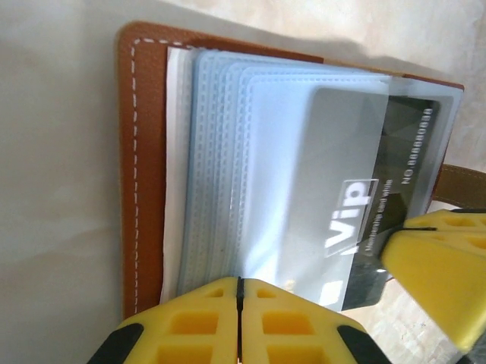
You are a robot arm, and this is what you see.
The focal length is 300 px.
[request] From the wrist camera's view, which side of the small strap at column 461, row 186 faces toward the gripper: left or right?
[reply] left
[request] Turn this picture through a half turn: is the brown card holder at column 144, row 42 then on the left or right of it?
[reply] right
